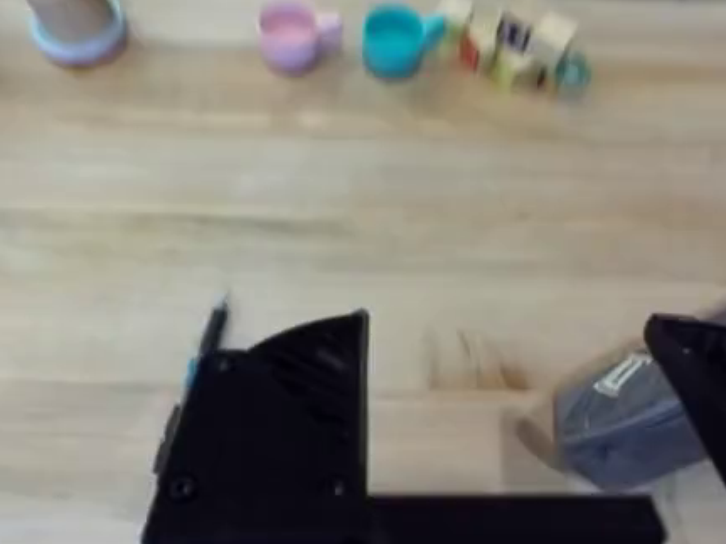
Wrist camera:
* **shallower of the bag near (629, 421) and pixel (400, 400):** the bag near (629, 421)
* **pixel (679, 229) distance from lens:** 19.7 inches
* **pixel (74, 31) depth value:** 20.9 inches
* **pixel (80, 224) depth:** 19.1 inches
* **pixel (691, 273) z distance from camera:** 19.0 inches
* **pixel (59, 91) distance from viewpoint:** 21.2 inches
